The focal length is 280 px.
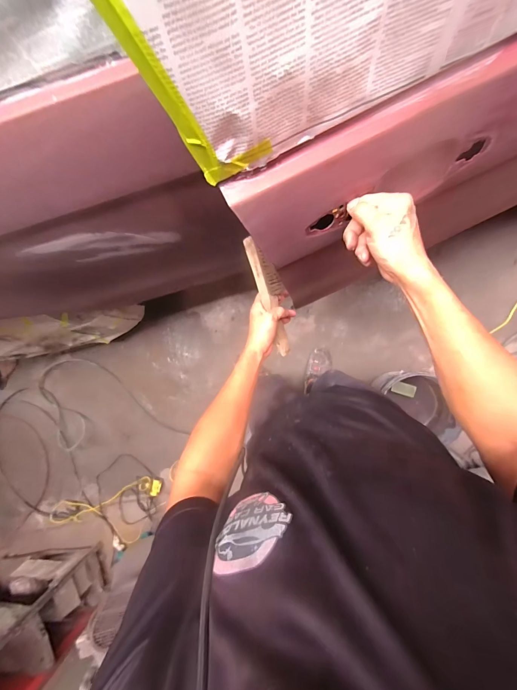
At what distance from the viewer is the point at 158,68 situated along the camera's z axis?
0.20 metres

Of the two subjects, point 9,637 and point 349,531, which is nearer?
point 349,531

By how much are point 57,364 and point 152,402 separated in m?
0.59

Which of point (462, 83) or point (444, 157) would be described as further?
point (444, 157)

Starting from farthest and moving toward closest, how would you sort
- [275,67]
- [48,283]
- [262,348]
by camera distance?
[48,283] → [262,348] → [275,67]

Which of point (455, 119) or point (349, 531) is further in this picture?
point (455, 119)

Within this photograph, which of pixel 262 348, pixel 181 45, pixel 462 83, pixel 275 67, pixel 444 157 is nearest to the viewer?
pixel 181 45

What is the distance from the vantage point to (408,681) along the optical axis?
5.27 inches

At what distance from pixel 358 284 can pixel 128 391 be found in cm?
130.3

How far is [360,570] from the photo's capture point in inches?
7.21

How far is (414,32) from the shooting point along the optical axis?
0.25 metres

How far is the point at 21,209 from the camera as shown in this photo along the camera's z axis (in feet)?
1.59

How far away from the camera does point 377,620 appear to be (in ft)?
0.52

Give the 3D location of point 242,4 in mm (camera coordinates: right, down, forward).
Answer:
(-11, -227, 186)

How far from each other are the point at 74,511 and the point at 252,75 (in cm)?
203.5

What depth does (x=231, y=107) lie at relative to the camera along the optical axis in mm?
236

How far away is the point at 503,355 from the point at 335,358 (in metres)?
1.11

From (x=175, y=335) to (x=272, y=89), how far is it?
1364mm

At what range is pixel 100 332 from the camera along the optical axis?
125.8cm

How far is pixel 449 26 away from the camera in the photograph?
0.26m

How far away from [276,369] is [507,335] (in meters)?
1.08

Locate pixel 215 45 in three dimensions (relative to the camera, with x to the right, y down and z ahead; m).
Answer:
(-0.031, -0.214, 0.198)

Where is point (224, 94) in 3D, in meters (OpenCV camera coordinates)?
(-0.028, -0.203, 0.226)
